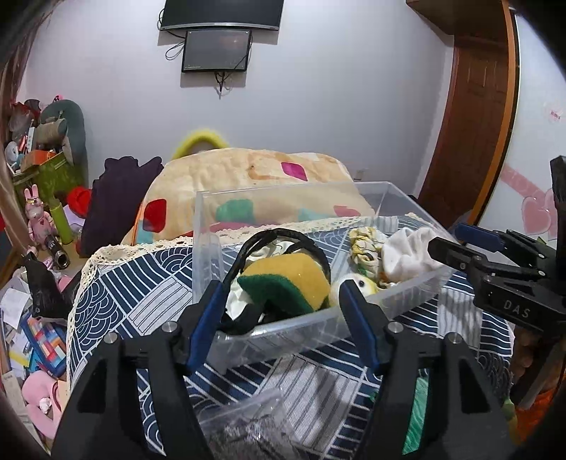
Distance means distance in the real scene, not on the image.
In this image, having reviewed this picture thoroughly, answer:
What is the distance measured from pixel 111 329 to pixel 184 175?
528 millimetres

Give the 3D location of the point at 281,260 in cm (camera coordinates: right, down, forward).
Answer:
(-0.1, 2.2, 15.0)

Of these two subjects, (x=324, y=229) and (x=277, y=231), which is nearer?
(x=277, y=231)

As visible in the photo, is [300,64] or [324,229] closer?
[324,229]

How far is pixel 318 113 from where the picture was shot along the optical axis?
1.393 m

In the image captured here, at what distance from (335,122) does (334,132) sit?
81 mm

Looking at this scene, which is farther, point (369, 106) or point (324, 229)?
point (369, 106)

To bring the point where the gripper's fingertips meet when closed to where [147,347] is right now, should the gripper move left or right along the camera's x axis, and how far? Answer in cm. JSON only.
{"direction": "left", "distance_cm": 5.0}

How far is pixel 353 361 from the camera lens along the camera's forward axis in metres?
0.157

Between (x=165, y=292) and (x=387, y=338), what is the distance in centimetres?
21.4

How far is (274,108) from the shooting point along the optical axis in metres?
1.296

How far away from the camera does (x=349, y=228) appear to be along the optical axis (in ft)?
1.010

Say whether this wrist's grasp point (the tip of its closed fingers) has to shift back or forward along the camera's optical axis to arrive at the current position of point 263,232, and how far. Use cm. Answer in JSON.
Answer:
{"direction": "forward", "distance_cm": 9.0}

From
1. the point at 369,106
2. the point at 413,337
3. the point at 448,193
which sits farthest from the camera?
the point at 448,193

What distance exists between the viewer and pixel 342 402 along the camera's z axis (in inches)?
5.06

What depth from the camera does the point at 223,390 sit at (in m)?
0.133

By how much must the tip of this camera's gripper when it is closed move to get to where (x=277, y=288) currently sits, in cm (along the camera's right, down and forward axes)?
(-0.3, 0.4, 0.6)

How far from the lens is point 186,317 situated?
0.079m

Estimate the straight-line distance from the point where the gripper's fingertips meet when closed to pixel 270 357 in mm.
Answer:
72

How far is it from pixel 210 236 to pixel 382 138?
1889 mm

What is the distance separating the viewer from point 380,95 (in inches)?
54.83

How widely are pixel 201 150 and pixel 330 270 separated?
136.4 cm

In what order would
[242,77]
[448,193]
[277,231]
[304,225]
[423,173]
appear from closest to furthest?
[277,231]
[304,225]
[242,77]
[448,193]
[423,173]

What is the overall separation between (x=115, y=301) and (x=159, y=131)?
4.478 ft

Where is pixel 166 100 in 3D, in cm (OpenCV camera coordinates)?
(-73.6, -80.7, 105.2)

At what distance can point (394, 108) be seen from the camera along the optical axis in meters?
1.488

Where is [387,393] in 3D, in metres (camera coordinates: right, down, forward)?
(0.030, 0.048, 0.044)
